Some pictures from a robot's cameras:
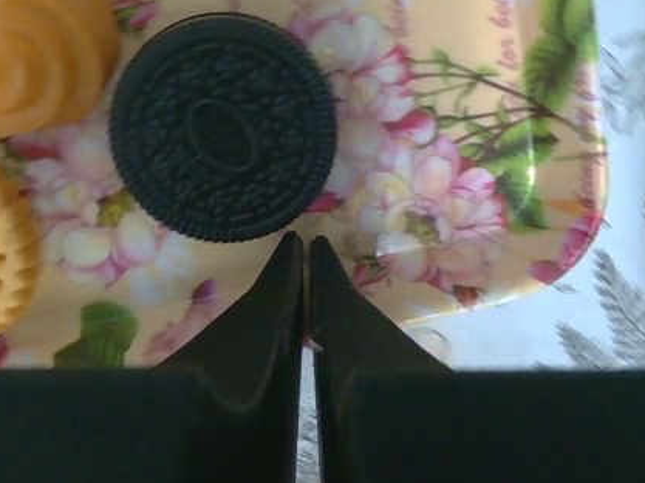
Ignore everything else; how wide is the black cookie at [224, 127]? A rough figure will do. 43 mm
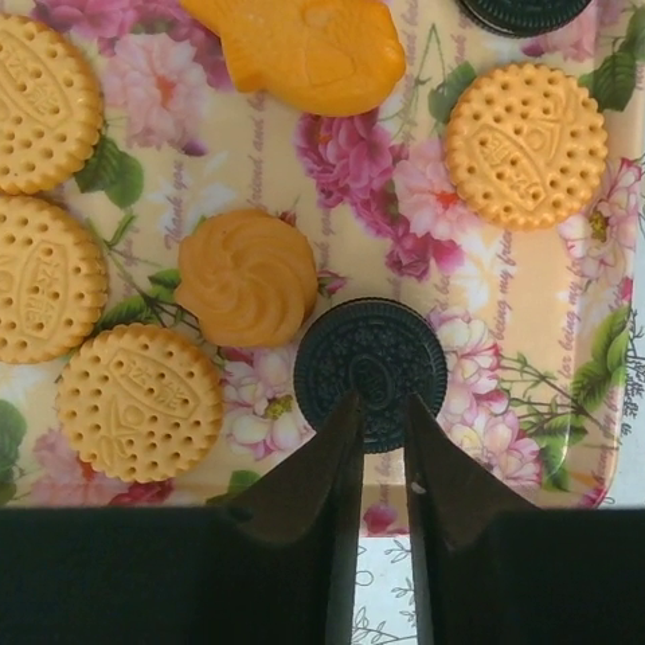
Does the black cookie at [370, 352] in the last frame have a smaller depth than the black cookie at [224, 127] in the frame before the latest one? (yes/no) No
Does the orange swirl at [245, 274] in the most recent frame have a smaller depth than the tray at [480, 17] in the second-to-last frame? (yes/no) No
